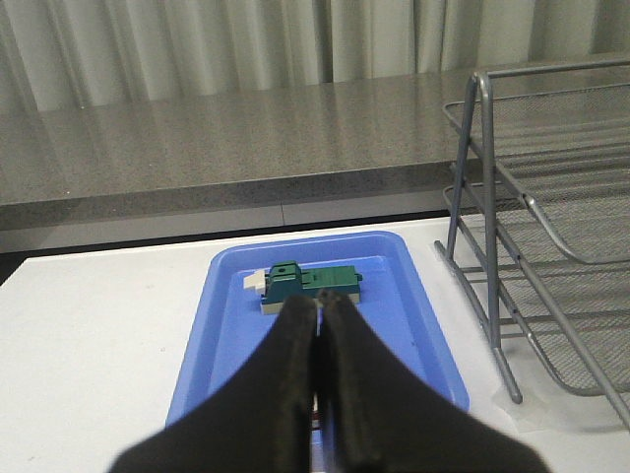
<question>What's the distance from my viewpoint to the tray located at [413, 326]?</question>
<answer>About 20.7 inches</answer>
<question>For this image, is the spot at [70, 276] less than 60 inches away from the camera? Yes or no?</question>
<answer>Yes</answer>
<question>depth check: the spot at [519, 347] vs the spot at [4, 51], which is farther</question>
<answer>The spot at [4, 51]</answer>
<question>camera to the spot at [620, 436] distance pls</question>
<answer>About 15.8 inches</answer>
<question>Can you measure the spot at [290, 444] to the tray located at [413, 326]?</question>
<answer>About 19.0 inches</answer>
